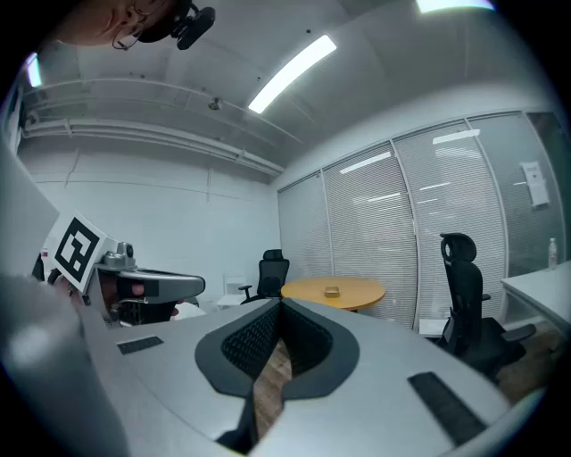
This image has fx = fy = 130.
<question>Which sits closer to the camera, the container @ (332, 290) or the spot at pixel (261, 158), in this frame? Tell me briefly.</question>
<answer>The closer one is the container @ (332, 290).</answer>
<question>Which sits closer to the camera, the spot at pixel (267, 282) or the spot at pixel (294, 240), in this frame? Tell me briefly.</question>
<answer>The closer one is the spot at pixel (267, 282).</answer>
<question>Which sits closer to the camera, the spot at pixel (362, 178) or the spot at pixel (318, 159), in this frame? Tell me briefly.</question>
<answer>The closer one is the spot at pixel (362, 178).</answer>
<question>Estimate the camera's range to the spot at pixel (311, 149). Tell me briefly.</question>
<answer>I'd estimate 6.6 feet.</answer>
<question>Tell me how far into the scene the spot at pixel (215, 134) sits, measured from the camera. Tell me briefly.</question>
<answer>The spot at pixel (215, 134) sits about 6.3 feet away.</answer>
